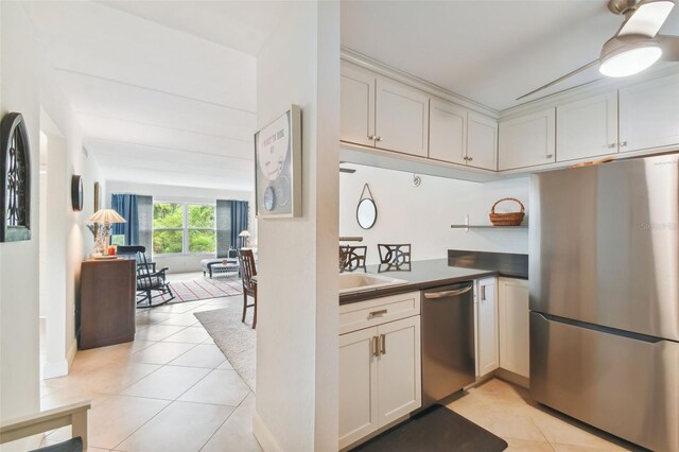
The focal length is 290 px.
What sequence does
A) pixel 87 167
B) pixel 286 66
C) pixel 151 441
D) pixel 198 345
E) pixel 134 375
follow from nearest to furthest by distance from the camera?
pixel 286 66 < pixel 151 441 < pixel 134 375 < pixel 198 345 < pixel 87 167

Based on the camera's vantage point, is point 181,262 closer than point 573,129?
No

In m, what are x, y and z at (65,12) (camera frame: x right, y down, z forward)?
(-1.40, -1.09, 1.50)

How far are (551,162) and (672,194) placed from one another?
911 mm

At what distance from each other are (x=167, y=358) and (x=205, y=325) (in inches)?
37.3

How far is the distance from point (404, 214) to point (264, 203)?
2.37m

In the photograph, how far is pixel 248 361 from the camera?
2.81 meters

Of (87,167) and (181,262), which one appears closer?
(87,167)

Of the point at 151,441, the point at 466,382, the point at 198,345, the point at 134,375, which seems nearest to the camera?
the point at 151,441

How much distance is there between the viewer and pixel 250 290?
151 inches

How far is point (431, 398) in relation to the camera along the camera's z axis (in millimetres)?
1922

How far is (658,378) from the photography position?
158cm

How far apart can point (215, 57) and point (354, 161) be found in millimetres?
1141

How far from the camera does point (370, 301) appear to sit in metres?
1.63

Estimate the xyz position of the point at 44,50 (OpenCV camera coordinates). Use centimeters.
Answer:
(-183, -109, 181)

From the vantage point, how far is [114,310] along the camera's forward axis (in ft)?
10.5

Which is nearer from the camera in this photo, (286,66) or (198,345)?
(286,66)

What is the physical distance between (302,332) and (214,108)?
2.32m

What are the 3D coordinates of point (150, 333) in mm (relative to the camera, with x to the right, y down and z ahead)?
(-2281, 1297, 3529)

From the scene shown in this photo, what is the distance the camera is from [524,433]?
6.06 feet

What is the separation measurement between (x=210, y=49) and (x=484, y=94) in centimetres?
204

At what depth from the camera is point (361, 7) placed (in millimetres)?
1452

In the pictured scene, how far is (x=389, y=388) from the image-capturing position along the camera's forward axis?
1707mm
